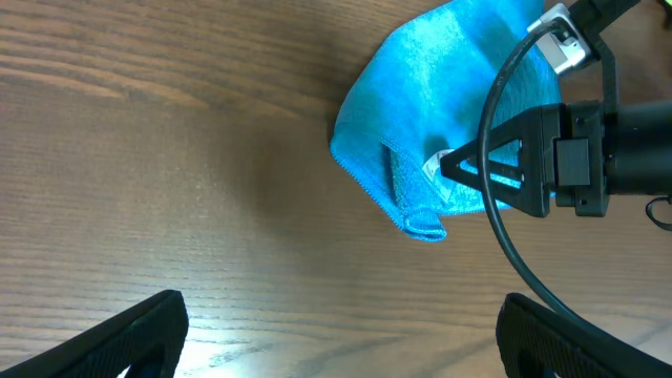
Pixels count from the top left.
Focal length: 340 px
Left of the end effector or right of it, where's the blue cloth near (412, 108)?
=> Right
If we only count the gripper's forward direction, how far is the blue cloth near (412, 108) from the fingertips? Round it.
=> 0.21 m
